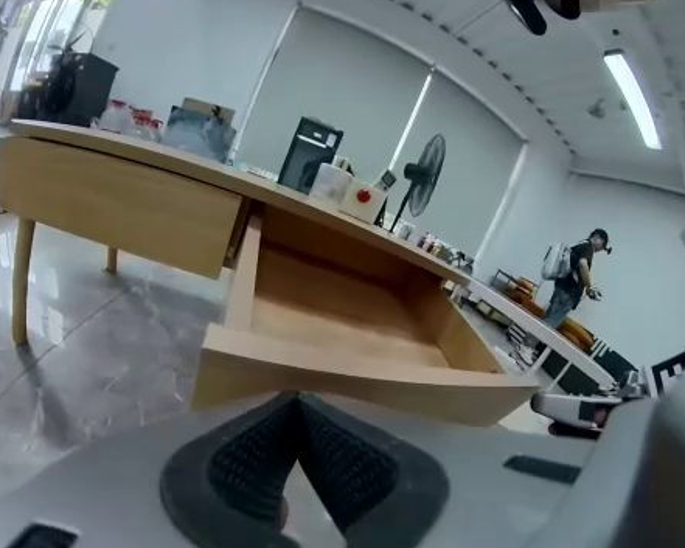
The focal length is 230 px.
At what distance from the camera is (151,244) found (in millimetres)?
232

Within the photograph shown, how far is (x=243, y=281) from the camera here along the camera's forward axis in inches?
5.99

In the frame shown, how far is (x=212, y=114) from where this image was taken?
75.64 inches

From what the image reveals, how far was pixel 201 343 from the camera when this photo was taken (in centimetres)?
53.9

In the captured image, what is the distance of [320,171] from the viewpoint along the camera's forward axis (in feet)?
1.363

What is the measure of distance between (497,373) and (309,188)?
2.012 m

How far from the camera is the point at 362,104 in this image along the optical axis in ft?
8.150

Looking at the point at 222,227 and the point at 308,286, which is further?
the point at 308,286

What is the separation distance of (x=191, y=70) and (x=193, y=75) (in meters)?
0.064

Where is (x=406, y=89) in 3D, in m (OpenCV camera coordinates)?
(0.867, -2.257, 2.505)

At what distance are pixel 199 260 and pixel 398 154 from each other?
305.1 cm

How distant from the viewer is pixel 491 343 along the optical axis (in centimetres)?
210.8

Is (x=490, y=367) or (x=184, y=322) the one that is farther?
(x=184, y=322)

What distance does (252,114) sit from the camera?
2235 millimetres

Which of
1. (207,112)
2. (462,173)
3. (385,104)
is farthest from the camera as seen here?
(462,173)

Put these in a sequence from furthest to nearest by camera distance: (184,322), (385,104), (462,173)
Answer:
1. (462,173)
2. (385,104)
3. (184,322)

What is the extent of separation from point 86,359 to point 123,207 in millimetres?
405

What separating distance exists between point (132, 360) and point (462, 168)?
3726 millimetres

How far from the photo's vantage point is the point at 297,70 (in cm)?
217.2

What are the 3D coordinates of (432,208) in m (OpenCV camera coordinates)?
(1.220, -0.866, 3.100)

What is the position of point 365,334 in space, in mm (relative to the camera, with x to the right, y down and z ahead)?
(31, 78, 302)

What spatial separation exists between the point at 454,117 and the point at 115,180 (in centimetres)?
366.1
